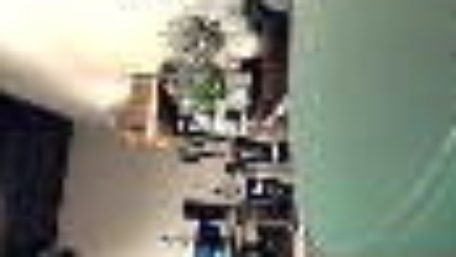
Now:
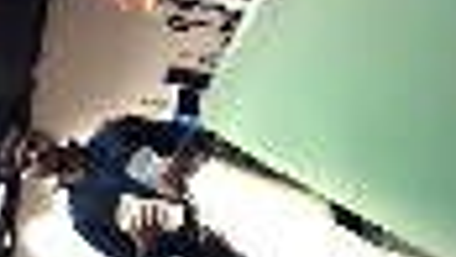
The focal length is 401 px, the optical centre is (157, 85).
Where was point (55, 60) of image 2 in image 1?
[73, 201]
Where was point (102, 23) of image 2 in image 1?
[115, 163]
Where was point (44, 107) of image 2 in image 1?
[64, 247]
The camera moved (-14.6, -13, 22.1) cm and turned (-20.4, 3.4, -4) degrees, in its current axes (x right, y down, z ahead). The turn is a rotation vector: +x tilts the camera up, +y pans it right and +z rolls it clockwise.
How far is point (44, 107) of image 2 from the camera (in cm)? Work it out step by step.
Same point in image 1: (64, 247)
Lens distortion: too large to triangulate
Depth ~ 556.5 cm
